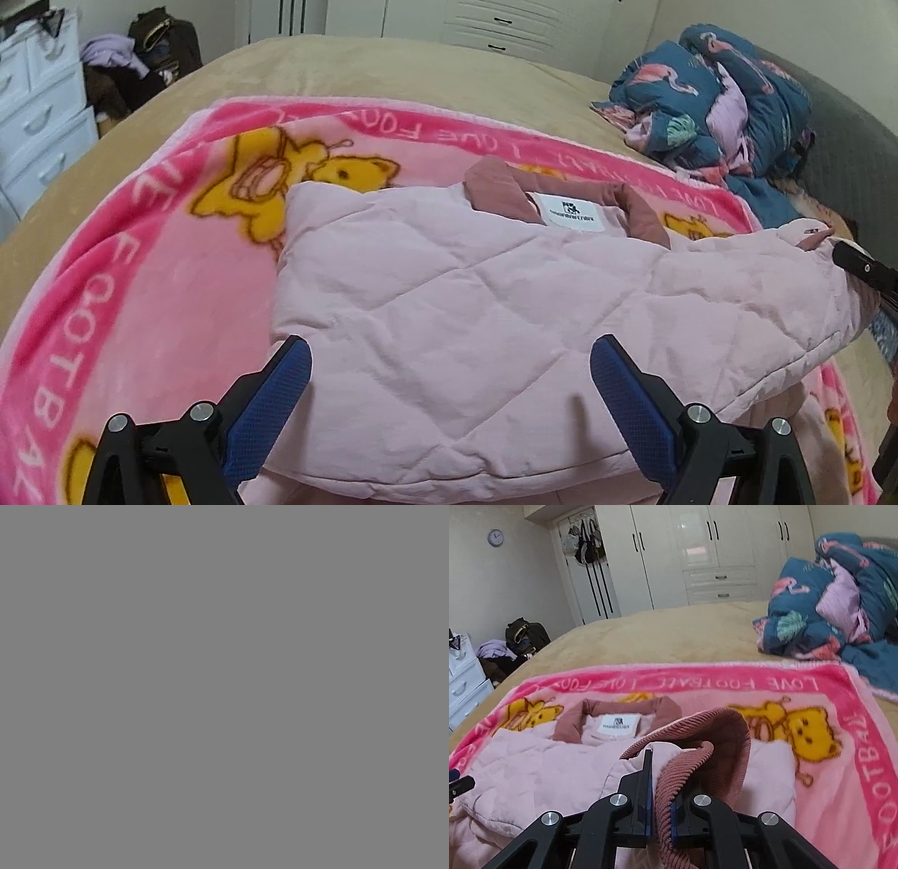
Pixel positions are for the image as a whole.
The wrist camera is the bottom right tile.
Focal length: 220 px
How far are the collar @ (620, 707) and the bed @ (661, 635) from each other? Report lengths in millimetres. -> 574
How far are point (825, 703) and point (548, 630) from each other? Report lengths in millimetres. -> 3018
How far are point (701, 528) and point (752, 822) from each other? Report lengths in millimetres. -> 2514
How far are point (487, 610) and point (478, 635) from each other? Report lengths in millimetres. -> 297
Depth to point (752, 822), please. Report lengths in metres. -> 0.066
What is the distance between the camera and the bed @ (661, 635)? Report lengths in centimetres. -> 94.0
